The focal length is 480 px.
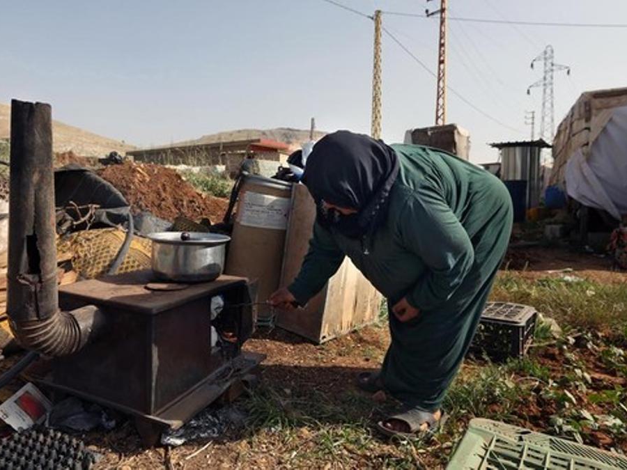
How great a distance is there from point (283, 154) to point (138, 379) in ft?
30.7

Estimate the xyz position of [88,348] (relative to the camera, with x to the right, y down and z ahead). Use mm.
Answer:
(-1012, 511, 2095)

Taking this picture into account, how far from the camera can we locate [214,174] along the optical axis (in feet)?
32.8

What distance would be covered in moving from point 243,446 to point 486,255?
1.46m

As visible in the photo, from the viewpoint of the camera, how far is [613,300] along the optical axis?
4.41 meters

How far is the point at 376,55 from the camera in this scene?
23.1 metres

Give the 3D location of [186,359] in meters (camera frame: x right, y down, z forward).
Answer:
(-0.60, 0.59, 2.21)

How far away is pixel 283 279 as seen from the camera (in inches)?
141

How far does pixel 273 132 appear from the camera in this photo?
4530cm

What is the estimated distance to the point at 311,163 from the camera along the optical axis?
2064 millimetres

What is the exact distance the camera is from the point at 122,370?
6.68 feet

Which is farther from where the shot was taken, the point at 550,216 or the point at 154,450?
the point at 550,216

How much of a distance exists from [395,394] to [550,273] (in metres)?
4.93

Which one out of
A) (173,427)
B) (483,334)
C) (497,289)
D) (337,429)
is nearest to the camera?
(173,427)

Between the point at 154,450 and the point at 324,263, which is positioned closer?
the point at 154,450

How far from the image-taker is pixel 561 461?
2.00 meters

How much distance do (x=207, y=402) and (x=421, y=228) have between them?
49.4 inches

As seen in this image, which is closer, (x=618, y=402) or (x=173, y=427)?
(x=173, y=427)

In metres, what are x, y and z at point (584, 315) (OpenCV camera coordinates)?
(2.18, 0.65, 3.95)

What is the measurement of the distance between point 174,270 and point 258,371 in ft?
3.01

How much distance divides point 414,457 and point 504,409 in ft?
2.34

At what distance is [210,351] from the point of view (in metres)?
2.41

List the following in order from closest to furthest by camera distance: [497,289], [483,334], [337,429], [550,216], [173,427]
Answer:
[173,427] → [337,429] → [483,334] → [497,289] → [550,216]
